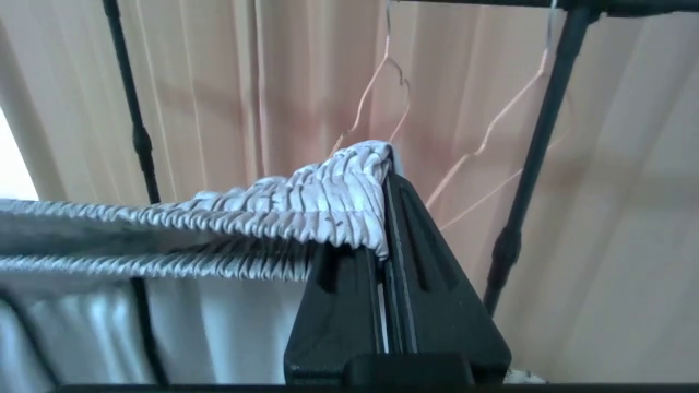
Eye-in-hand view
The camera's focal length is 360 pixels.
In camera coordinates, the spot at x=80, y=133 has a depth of 46.3 in.
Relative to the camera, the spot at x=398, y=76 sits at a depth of 29.8 in.
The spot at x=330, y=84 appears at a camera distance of 32.0 in.
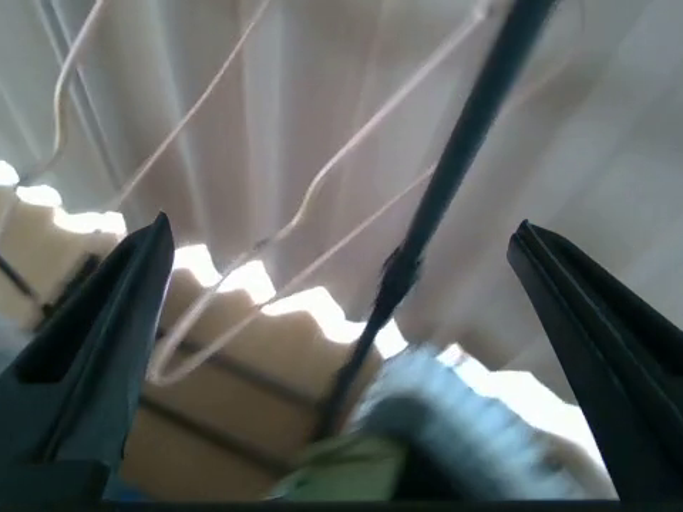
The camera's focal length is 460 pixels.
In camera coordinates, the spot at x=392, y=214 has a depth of 34.3 in.
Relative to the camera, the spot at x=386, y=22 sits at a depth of 23.1 in.
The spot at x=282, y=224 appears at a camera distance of 39.9 in.
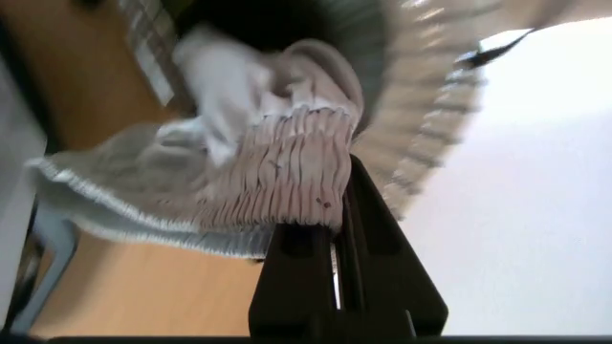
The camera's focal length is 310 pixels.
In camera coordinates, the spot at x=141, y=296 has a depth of 24.4 in.
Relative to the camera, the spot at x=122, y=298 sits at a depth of 24.0 in.
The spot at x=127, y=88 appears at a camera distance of 21.2 in.
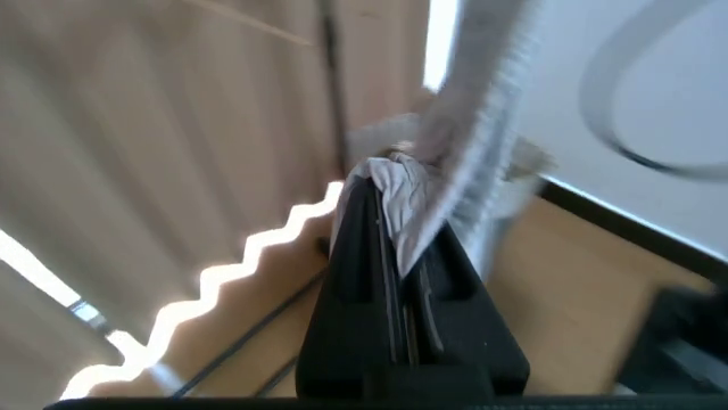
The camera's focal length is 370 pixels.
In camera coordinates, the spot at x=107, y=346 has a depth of 40.2 in.
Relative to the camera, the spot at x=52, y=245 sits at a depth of 32.0 in.
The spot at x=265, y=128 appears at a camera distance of 40.9 in.
